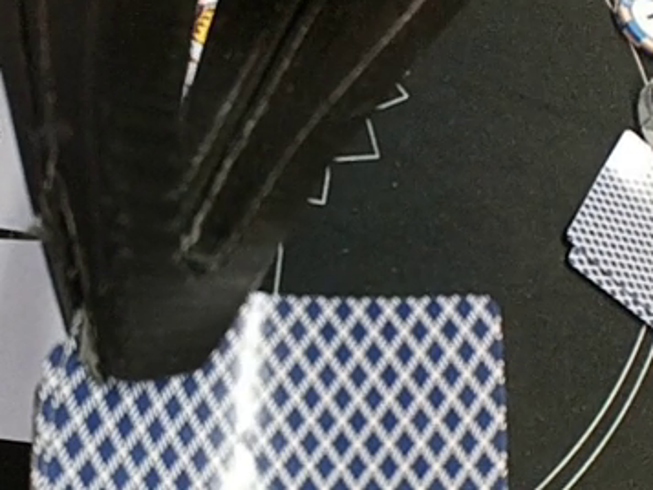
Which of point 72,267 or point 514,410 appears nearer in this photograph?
point 72,267

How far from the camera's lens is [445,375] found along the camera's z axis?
0.078 meters

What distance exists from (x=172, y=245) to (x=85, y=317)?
0.045 ft

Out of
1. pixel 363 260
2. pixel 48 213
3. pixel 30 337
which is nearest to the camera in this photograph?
pixel 48 213

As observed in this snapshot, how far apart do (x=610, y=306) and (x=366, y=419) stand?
15.4 cm

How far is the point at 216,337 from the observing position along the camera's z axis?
0.072 metres

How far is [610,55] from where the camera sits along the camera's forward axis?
0.240m

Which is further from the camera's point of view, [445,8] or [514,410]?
[514,410]

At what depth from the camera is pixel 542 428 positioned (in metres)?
0.177

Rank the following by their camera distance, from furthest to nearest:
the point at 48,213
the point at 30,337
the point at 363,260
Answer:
the point at 363,260, the point at 30,337, the point at 48,213

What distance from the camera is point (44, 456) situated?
0.202 ft

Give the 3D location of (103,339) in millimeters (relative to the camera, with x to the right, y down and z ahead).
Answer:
(-24, 10, 63)

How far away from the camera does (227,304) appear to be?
0.070 metres

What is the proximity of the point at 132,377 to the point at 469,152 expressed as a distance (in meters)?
0.168

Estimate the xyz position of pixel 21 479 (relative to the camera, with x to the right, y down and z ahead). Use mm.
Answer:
(-86, 66, 150)

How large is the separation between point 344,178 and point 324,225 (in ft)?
0.060

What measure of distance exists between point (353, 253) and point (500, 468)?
4.70 inches

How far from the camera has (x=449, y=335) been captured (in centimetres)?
8.1

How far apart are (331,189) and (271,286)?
0.038 meters

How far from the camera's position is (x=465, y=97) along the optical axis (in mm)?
219

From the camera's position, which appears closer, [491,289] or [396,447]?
[396,447]

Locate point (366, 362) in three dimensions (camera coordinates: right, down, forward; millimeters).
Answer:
(5, 15, 76)

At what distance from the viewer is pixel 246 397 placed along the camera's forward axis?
2.77 inches
